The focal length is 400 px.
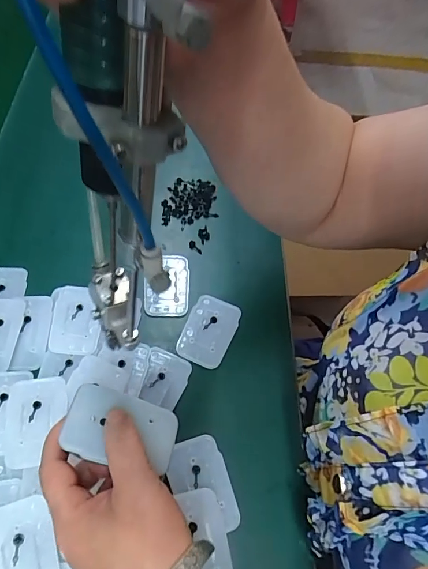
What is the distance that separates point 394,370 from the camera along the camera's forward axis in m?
0.23

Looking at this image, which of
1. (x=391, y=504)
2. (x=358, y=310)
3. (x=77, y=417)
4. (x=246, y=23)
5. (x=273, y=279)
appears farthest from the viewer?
(x=273, y=279)

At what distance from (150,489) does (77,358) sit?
0.556 feet

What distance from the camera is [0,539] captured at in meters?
0.26

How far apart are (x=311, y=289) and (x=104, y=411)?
27.15 inches

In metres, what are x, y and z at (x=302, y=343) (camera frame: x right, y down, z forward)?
(0.119, 0.081, 0.572)

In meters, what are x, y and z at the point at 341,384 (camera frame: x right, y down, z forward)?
(0.079, 0.063, 0.263)

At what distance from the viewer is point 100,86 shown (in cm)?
13.7

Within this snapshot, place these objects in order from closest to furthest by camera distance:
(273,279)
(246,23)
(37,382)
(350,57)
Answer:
(246,23)
(37,382)
(273,279)
(350,57)

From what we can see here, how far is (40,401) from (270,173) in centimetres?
24.8

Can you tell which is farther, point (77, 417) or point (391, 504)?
point (77, 417)

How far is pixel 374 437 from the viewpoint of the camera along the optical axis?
221mm

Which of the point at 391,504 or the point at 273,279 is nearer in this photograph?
the point at 391,504

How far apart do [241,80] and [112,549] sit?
233 millimetres

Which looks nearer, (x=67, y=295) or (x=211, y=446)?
(x=211, y=446)

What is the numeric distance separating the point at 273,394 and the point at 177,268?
15.6 centimetres

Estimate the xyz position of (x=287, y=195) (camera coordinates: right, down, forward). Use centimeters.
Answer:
(4.7, -6.0, 27.3)

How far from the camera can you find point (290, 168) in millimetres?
254

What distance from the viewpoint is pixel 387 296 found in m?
0.26

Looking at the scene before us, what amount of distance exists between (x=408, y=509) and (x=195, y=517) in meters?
0.16

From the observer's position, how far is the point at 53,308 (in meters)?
0.37

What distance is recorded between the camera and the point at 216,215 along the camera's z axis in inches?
18.20

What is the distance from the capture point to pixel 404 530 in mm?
193
